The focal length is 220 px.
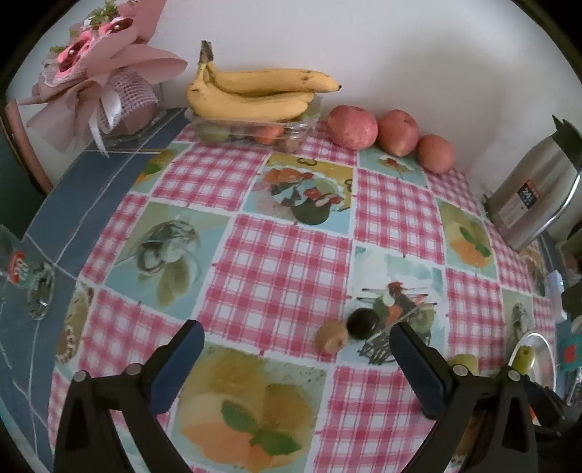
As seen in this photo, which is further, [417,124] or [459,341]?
[417,124]

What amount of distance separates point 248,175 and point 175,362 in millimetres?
233

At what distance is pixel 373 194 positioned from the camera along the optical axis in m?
0.265

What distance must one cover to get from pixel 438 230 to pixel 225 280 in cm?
26.6

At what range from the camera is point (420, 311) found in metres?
0.199

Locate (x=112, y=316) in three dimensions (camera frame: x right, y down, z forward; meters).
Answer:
(-0.181, 0.059, 0.162)

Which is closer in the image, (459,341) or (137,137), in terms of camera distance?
(459,341)

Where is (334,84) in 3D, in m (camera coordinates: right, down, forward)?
(0.057, -0.247, 0.248)

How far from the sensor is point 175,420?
0.426 ft

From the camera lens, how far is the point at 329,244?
0.737 ft

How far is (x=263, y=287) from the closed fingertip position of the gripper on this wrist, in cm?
7.2

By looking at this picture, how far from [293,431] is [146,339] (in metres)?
0.150

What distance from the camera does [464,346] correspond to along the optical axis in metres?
0.183

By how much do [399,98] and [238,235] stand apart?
35.0 cm

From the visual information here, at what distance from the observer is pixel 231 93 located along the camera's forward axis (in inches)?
9.87

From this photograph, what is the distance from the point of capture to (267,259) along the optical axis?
210mm

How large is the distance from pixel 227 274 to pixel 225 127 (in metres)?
0.206

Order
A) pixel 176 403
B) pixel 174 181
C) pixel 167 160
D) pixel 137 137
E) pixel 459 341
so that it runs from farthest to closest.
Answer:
pixel 137 137 > pixel 167 160 > pixel 174 181 > pixel 459 341 > pixel 176 403

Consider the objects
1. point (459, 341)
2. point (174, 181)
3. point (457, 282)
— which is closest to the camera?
point (459, 341)

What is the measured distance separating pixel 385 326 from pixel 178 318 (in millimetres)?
188

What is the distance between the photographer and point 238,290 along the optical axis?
0.193 meters

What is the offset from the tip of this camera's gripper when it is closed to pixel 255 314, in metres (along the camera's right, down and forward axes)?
(-0.033, 0.015, 0.055)

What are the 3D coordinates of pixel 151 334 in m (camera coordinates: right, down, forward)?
(-0.129, 0.070, 0.162)

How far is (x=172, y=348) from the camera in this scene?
7.7 centimetres

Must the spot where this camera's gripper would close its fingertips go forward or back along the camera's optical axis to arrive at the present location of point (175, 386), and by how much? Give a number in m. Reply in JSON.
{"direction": "back", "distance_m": 0.059}

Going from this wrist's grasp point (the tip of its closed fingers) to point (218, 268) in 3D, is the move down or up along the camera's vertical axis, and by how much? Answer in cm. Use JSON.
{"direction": "up", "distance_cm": 2.3}

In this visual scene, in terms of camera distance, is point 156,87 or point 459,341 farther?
point 156,87
